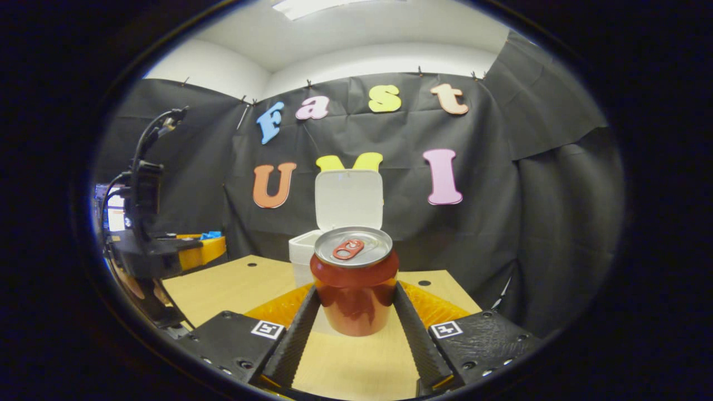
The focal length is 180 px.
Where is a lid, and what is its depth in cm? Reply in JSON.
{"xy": [347, 188], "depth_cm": 49.6}
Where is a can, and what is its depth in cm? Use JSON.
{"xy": [355, 259], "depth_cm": 10.1}
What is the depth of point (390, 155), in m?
0.842
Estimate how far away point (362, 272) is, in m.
0.096
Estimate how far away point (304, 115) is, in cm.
97.8
